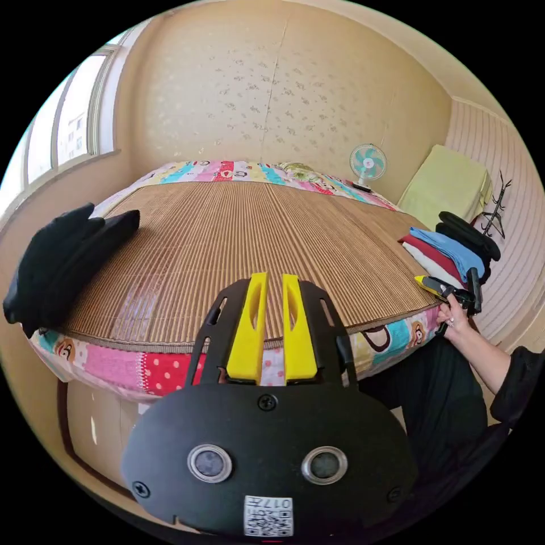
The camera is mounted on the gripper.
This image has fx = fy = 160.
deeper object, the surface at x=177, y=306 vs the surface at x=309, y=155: the surface at x=309, y=155
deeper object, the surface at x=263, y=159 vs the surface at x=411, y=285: the surface at x=263, y=159
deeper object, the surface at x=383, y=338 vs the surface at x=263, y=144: the surface at x=263, y=144
